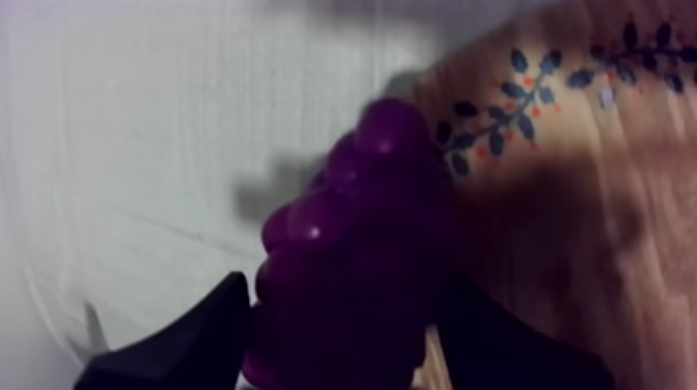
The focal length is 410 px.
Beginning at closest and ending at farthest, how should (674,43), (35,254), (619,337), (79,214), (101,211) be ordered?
1. (674,43)
2. (619,337)
3. (101,211)
4. (79,214)
5. (35,254)

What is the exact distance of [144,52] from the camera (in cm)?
18.9

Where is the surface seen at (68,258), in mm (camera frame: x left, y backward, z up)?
(297, -330, -63)

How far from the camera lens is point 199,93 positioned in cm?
17.6

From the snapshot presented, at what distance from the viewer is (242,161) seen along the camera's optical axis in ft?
0.577

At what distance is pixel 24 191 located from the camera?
369mm

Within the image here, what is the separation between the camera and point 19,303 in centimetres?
45.8

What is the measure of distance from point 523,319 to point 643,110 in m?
0.085

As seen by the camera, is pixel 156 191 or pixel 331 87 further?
pixel 156 191

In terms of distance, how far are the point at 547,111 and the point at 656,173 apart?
1.62 inches

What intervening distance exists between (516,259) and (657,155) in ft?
0.197

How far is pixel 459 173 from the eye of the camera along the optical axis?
0.421ft

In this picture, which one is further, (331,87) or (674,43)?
(331,87)

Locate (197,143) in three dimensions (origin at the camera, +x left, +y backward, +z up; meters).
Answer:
(0.080, -0.187, 0.026)

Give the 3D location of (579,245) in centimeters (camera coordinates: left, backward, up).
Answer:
(-7.3, -11.9, -1.6)

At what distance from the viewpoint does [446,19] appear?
119mm

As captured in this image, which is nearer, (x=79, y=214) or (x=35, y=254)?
(x=79, y=214)

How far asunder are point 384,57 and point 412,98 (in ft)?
0.062

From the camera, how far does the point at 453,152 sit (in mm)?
126

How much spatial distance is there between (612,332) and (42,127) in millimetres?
455

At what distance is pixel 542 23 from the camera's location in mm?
102

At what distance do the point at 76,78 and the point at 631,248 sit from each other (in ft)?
1.136

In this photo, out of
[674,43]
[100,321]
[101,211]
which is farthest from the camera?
[100,321]
